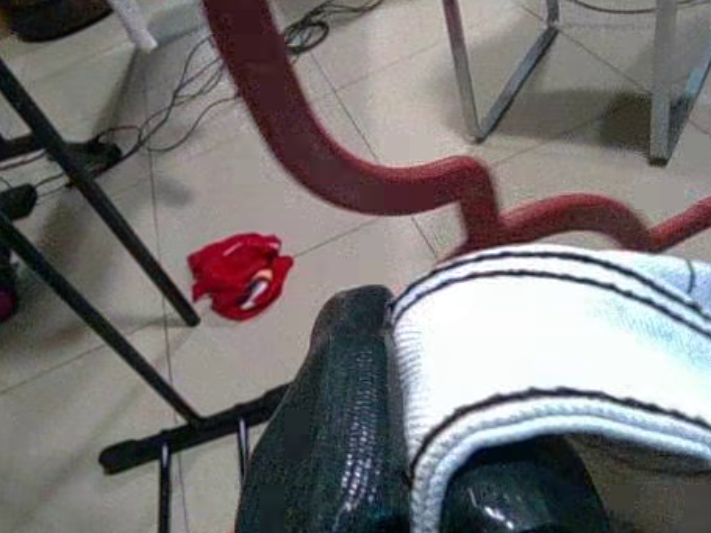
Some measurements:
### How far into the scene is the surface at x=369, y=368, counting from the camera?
0.066 meters.

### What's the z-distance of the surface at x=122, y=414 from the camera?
1.083 meters.

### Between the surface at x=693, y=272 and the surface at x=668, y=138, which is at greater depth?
The surface at x=668, y=138.

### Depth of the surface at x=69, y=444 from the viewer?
1.072 meters.

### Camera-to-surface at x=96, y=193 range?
0.964 meters.

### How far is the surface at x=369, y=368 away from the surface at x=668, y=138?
1.185 meters.

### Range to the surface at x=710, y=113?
1.178 meters.

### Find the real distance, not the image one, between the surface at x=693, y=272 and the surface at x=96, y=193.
0.993 meters.

